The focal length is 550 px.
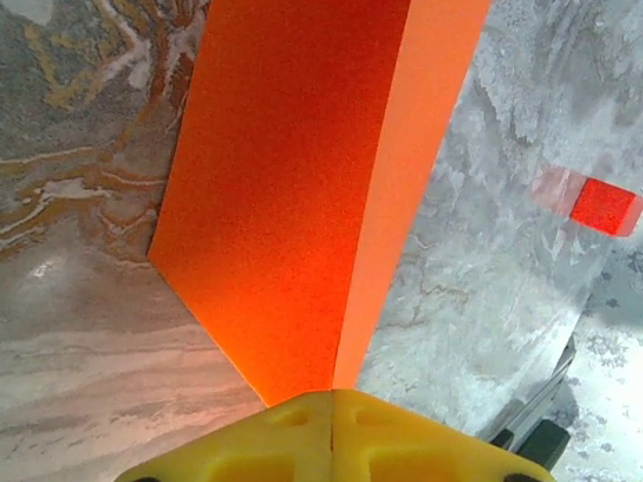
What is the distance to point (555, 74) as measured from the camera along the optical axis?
0.745 ft

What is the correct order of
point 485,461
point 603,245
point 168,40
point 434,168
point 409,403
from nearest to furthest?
1. point 485,461
2. point 168,40
3. point 434,168
4. point 409,403
5. point 603,245

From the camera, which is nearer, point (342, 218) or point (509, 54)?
point (342, 218)

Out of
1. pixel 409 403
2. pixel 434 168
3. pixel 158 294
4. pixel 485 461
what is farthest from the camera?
pixel 409 403

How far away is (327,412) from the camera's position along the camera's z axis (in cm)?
8.1

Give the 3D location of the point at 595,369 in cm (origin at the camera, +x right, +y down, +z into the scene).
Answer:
(33.5, 15.7, 67.0)

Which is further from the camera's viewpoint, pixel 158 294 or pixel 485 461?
pixel 158 294

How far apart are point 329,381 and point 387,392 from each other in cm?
15.9

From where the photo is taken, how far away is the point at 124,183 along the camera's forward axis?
0.312 ft

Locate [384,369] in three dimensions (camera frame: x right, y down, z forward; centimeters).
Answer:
(2.6, 5.2, 22.5)

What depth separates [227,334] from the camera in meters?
0.098

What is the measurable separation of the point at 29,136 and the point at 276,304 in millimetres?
46

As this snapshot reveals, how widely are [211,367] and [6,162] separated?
0.075 m

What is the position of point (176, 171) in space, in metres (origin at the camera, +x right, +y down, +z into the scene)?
(-0.026, -0.013, 0.099)

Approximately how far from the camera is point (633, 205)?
1.112ft

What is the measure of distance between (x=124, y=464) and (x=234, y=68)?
0.314ft

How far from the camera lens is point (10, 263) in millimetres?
86

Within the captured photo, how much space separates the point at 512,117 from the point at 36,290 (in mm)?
182

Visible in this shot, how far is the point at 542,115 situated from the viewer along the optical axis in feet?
0.779

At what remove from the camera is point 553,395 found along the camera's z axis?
2.265 ft

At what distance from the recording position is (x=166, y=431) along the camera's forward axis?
0.444ft

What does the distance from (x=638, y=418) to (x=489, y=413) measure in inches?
13.06
